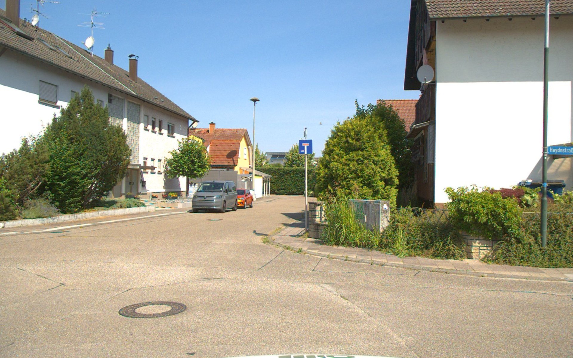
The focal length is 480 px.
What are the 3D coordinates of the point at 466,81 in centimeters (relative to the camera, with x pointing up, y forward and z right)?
(312, 1668, 607)

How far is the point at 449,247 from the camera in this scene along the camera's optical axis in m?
10.0

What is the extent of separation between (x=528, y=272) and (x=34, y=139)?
20575mm

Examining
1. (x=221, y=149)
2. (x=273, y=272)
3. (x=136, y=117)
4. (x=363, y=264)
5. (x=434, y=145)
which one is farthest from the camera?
(x=221, y=149)

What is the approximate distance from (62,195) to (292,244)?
1167 centimetres

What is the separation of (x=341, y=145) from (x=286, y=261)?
8.77 meters

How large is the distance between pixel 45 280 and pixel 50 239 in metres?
6.57

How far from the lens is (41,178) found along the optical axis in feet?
58.6

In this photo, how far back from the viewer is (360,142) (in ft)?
57.2

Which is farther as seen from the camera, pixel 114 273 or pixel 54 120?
pixel 54 120

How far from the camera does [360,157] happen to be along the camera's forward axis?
17.2m

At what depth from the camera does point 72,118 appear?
2105cm

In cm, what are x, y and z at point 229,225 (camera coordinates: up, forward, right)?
(-188, 1921, -248)

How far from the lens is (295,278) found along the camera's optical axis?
7922 millimetres

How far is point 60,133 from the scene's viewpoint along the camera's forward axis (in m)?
20.5

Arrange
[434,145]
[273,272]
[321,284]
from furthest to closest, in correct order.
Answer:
1. [434,145]
2. [273,272]
3. [321,284]

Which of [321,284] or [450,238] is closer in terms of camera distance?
[321,284]

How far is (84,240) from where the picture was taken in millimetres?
13199

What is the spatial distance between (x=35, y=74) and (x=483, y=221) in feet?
65.6

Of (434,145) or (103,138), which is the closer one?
(434,145)

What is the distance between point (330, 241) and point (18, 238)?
28.7 feet

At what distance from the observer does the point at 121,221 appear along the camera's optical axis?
20.6 meters

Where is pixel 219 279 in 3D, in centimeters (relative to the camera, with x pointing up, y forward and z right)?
(-158, 772, -115)
